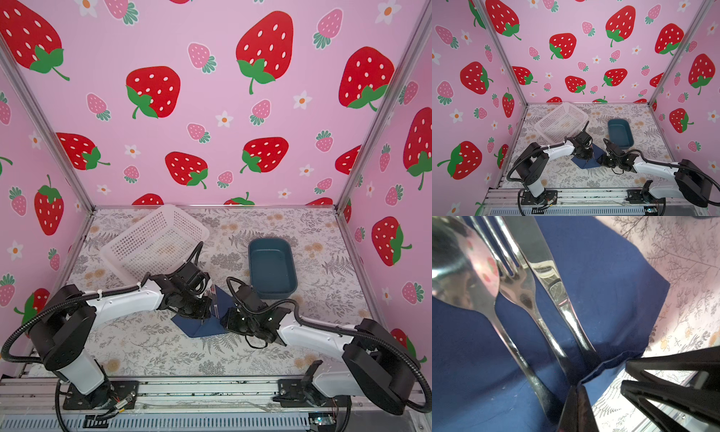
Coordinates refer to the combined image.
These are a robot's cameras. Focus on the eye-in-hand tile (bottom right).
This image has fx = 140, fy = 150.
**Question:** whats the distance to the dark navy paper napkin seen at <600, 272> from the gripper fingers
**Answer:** Roughly 8.7 centimetres

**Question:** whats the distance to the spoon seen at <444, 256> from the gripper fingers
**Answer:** Roughly 10.0 centimetres

